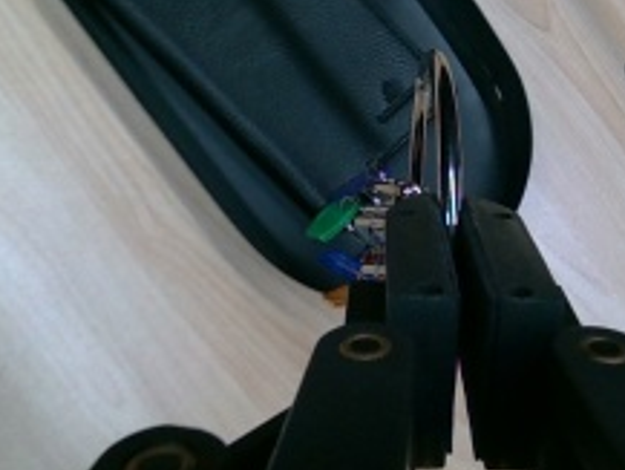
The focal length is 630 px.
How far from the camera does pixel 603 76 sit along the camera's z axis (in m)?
0.327

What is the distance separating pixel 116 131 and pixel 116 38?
4.3cm

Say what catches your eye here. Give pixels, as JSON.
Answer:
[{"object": "metal key ring", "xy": [439, 134]}]

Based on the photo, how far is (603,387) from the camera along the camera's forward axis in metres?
0.063

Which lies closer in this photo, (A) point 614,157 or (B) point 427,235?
(B) point 427,235

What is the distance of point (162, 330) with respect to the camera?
0.312 m

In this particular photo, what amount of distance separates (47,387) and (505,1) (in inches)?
11.77

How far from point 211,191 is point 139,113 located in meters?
0.051

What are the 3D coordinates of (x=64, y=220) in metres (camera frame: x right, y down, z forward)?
(-0.114, -0.007, 0.310)

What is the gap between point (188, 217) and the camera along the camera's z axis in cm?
31.3

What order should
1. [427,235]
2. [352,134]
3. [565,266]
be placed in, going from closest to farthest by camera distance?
[427,235] < [352,134] < [565,266]

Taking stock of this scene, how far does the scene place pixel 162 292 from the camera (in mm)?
312

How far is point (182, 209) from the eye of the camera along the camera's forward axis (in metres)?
0.313

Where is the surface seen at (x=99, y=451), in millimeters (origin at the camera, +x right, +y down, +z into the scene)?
(-98, 101, 309)

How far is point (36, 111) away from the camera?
0.310m

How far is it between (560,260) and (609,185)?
51 millimetres

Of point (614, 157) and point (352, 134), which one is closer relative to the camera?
point (352, 134)

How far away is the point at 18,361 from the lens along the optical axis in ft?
1.010
